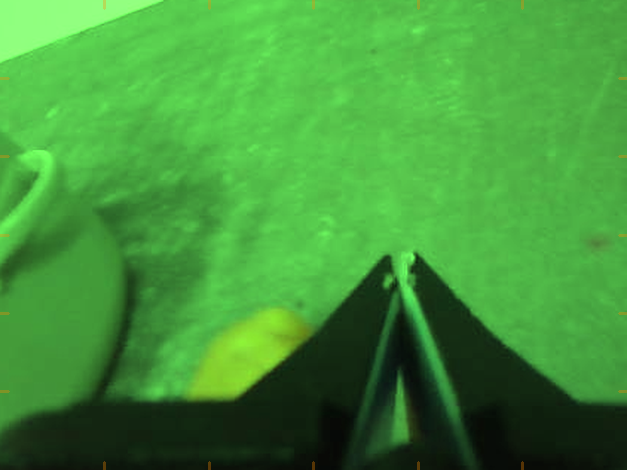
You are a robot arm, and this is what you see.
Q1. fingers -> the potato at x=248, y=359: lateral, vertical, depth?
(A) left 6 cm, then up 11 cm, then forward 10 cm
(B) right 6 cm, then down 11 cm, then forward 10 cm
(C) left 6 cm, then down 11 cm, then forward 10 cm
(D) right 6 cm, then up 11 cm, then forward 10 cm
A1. C

